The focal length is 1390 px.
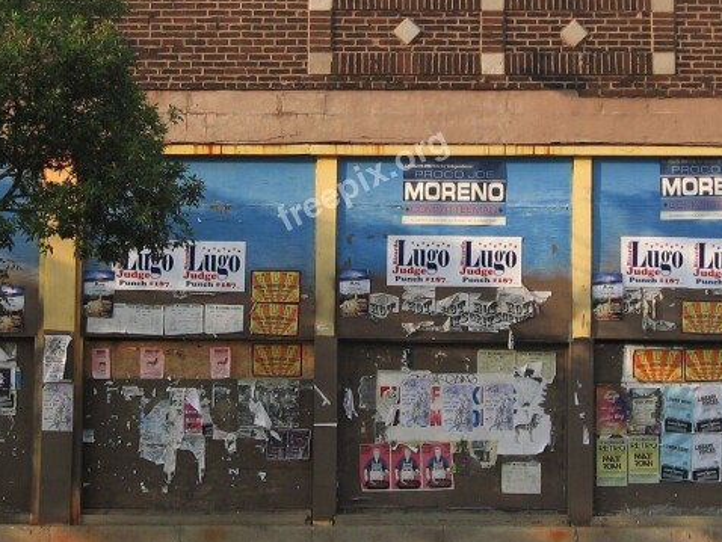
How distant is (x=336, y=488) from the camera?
14.2 meters

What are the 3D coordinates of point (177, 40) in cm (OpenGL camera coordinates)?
(-191, 240, -1449)

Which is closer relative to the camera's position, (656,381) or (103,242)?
(103,242)

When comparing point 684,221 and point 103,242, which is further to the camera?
point 684,221

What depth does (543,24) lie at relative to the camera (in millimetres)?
14336

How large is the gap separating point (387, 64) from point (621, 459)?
186 inches

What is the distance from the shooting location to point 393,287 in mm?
14258

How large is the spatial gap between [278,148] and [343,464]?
330 cm

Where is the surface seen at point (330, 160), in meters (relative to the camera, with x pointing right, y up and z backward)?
(-0.32, 1.14, -14.32)

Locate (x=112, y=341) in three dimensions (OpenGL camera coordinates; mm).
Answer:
(-2555, -728, -14442)

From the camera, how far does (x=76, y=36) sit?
36.7 feet

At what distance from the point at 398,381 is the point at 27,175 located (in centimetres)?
448

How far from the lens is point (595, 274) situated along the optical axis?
1420 cm

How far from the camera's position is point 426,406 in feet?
46.9

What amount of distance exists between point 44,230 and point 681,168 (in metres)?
6.63

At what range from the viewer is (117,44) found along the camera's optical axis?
38.1ft

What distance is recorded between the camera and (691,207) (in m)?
14.2

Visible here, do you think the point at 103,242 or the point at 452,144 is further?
the point at 452,144

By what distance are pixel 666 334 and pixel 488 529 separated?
2.68 metres

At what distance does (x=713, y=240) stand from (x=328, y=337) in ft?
13.3

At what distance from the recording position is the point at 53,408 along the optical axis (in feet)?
46.8
